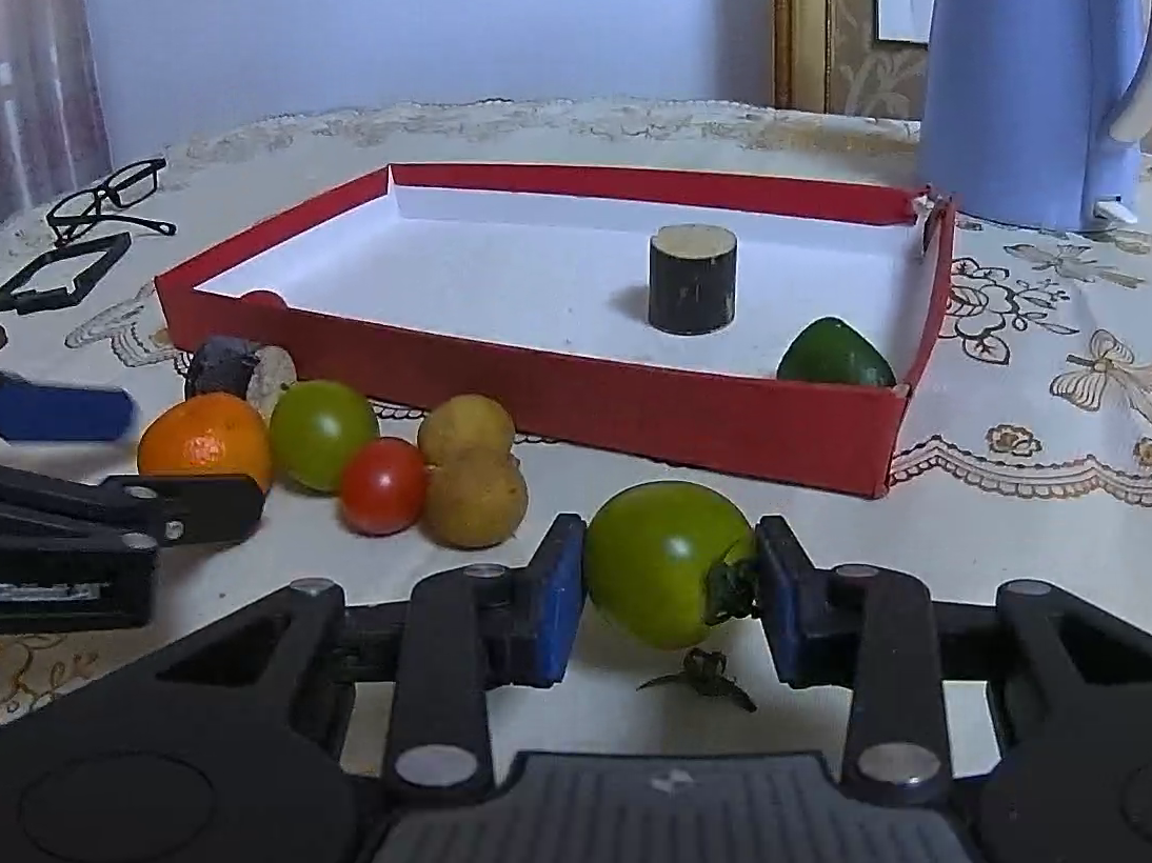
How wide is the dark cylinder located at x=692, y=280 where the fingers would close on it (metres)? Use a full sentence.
The dark cylinder located at x=692, y=280 measures 0.034 metres across.
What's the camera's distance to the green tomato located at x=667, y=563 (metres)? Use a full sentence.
The green tomato located at x=667, y=563 is at a depth of 0.128 metres.
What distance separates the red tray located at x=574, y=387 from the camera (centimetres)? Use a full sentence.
Relative to the camera, the red tray located at x=574, y=387 sits at a depth of 23.1 centimetres.
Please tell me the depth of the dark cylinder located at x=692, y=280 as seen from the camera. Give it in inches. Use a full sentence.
The dark cylinder located at x=692, y=280 appears at a camera distance of 11.7 inches.
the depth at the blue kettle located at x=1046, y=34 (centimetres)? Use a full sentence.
Looking through the camera, the blue kettle located at x=1046, y=34 is about 38.0 centimetres away.
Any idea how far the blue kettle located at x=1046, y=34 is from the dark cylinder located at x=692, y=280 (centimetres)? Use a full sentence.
The estimated distance from the dark cylinder located at x=692, y=280 to the blue kettle located at x=1046, y=34 is 26.5 centimetres.
